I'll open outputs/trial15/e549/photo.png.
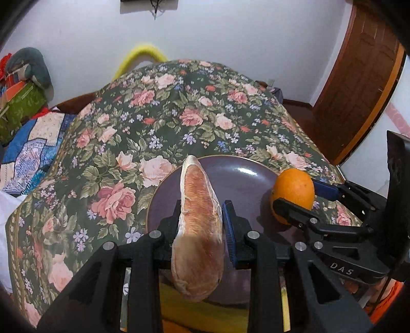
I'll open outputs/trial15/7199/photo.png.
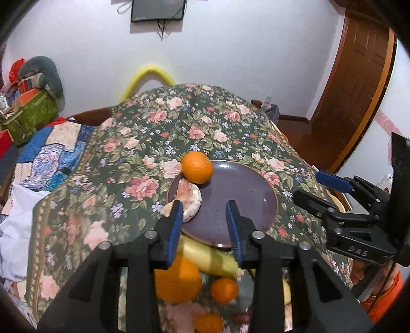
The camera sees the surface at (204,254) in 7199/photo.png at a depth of 18cm.
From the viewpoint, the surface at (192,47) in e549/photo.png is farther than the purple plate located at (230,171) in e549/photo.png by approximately 76cm.
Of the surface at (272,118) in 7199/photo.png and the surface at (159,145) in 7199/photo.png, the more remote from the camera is the surface at (272,118) in 7199/photo.png.
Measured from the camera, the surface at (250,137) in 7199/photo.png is 44cm away.
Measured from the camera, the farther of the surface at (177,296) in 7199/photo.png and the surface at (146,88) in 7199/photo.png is the surface at (146,88) in 7199/photo.png.
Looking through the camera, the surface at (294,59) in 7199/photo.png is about 124cm away.
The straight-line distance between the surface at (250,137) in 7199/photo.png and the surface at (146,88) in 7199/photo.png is 114cm.
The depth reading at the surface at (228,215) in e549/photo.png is 10cm.
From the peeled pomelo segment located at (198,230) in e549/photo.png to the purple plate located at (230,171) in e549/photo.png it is 15cm.
